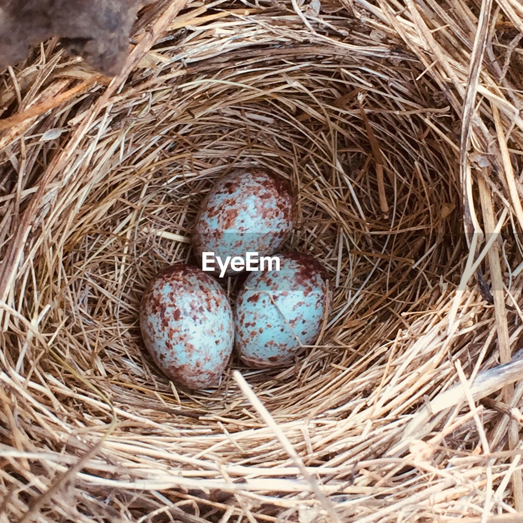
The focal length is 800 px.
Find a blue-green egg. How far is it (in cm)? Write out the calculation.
Position in the image: (187, 326)
Edge pixels: (172, 265), (203, 387)
Size in the image = sqrt((203 - 172)^2 + (387 - 265)^2) = 126 px
Actual size ≈ 2.0 cm
Depth = focal length * actual size / size in the image = 800 * 2.0 / 126 = 12.7 cm
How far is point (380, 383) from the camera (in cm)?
11.9
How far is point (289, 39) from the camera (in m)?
0.124
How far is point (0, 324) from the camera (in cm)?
11.4
